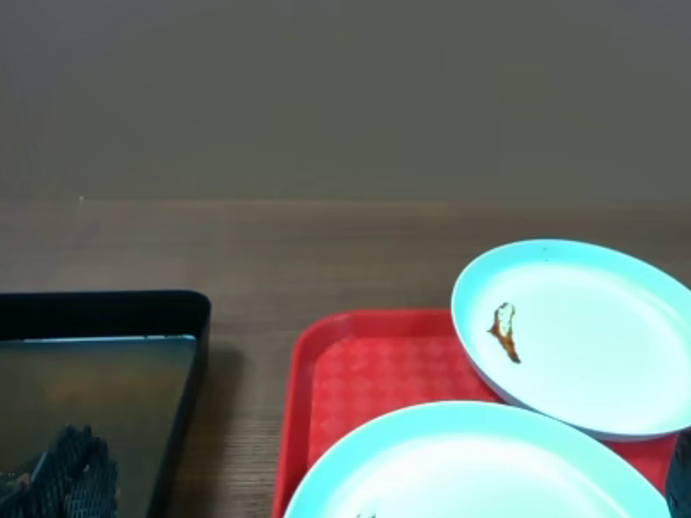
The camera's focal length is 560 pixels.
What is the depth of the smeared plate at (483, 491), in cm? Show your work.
Physical size ≈ 17.0 cm
Opposite edges: (298, 487), (652, 487)
Apparent size = 652 - 298 = 354 px
Depth = focal length · physical size / apparent size = 560 · 17.0 / 354 = 26.9 cm
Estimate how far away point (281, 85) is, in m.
0.544
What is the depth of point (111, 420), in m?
0.320
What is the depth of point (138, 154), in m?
0.565
